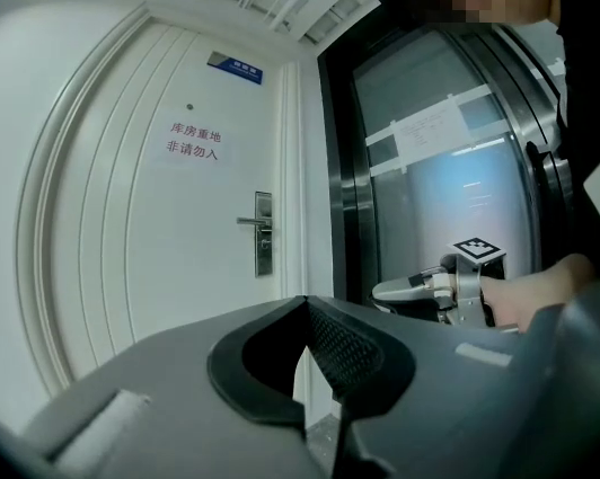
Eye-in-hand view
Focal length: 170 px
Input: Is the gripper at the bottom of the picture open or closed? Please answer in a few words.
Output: Closed, or nearly so.
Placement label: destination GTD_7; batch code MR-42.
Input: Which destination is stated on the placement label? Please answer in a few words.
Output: GTD_7
Input: The point at (x=275, y=196) — depth in cm? Tell me briefly.
Output: It's about 68.3 centimetres away.
Input: how far away is the point at (x=203, y=301) from the camera in this shot
(Unit: cm) Tell me briefly.
Output: The depth is 50.7 centimetres.
Input: What's the distance from my viewpoint to the handle at (x=261, y=232) in cm? Tell me briefly.
Output: 64.1 centimetres, roughly.
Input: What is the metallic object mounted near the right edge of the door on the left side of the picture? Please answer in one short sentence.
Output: It is a door handle with a metal backplate.
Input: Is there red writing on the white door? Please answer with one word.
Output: Yes
